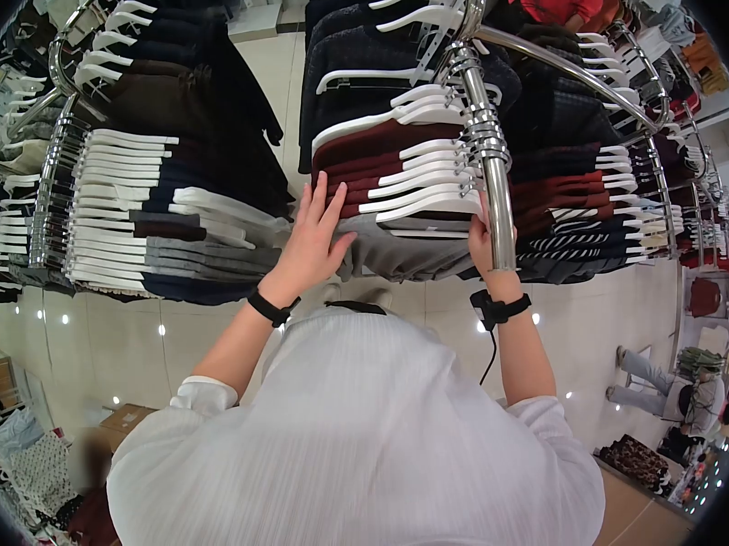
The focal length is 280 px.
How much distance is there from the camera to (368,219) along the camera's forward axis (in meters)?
0.403

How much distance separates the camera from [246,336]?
0.358 metres

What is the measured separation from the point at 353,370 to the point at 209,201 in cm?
41.1

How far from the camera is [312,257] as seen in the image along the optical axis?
38.7cm

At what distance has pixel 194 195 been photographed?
424mm

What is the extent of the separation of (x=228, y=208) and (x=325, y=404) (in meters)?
0.477

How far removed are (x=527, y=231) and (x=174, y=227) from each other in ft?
2.546

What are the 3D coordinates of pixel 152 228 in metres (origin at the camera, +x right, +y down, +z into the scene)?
(-0.365, -0.077, 0.377)

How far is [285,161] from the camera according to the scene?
1470 millimetres

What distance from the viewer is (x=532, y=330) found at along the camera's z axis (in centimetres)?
38.5

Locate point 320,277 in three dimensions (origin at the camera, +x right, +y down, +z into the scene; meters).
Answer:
(-0.064, 0.007, 0.407)

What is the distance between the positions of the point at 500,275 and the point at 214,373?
0.452m

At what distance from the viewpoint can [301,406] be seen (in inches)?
8.32

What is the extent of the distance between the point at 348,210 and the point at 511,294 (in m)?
0.282

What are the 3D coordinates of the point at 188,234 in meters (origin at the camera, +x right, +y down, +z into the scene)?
(-0.323, -0.072, 0.439)

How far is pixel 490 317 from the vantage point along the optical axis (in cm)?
44.3

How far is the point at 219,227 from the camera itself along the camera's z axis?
20.35 inches
